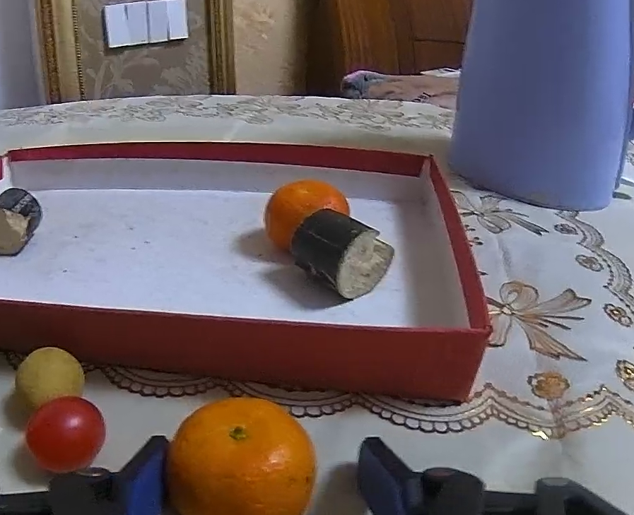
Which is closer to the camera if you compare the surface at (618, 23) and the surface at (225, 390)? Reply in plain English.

Of the two, the surface at (618, 23) and the surface at (225, 390), the one nearest the camera is the surface at (225, 390).

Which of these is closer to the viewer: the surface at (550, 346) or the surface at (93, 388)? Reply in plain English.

Between the surface at (550, 346) and the surface at (93, 388), the one that comes first in depth is the surface at (93, 388).

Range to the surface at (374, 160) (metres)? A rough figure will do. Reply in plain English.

The distance from the camera to the surface at (374, 160) is 0.34 m.

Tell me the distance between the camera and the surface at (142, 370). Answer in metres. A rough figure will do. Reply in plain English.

The distance between the lens and the surface at (142, 370) is 0.19 m.

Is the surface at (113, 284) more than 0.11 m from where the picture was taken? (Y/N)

Y

